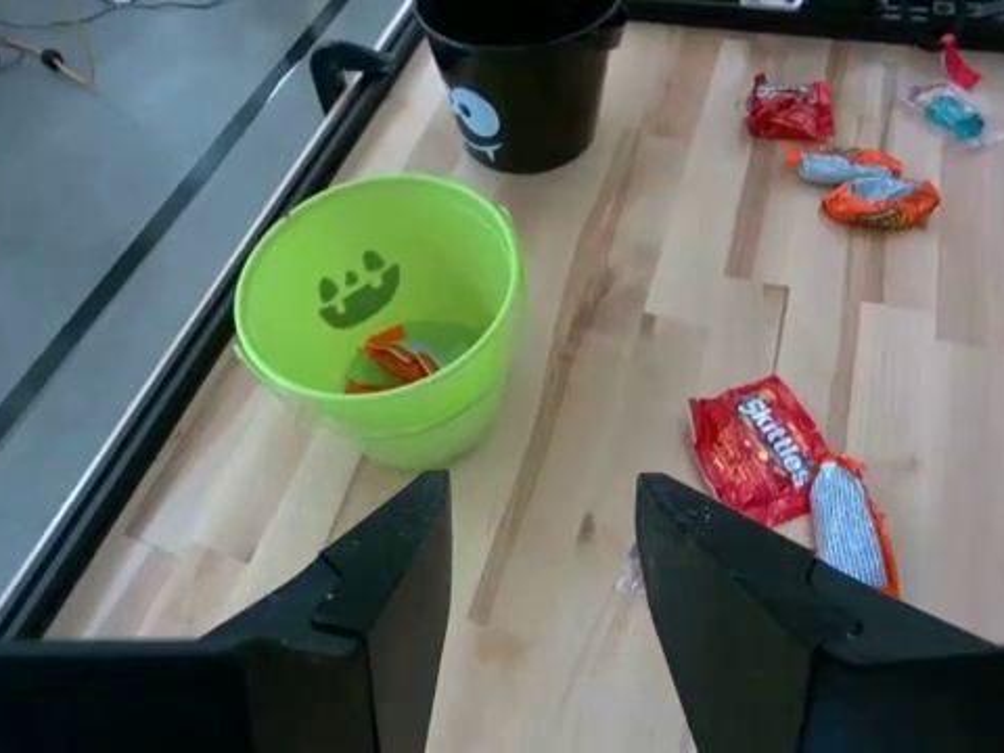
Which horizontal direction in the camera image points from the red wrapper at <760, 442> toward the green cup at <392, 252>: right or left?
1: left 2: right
1
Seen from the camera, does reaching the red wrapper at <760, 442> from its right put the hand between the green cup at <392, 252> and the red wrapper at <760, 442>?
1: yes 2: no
2
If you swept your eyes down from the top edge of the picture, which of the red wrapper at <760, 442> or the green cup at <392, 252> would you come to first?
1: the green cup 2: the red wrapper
1
